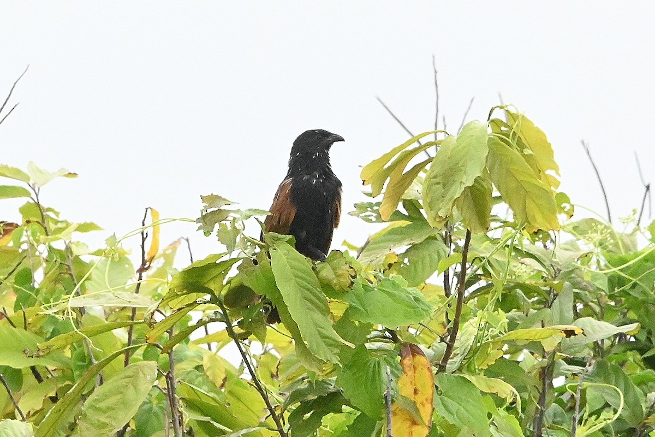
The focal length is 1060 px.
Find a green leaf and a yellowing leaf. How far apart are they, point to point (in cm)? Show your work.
Green leaf: pixel (304, 301), depth ≈ 129.6 cm
Yellowing leaf: pixel (454, 170), depth ≈ 127.6 cm
Offset in the image plane ≈ 23.9 cm
Depth offset = 129.6 - 127.6 = 2.0 cm
Straight-line distance = sqrt(offset in the image plane^2 + depth offset^2) = sqrt(23.9^2 + 2.0^2) = 24.0 cm
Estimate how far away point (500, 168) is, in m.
1.32
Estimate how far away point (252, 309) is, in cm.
138.9
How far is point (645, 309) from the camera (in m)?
1.74
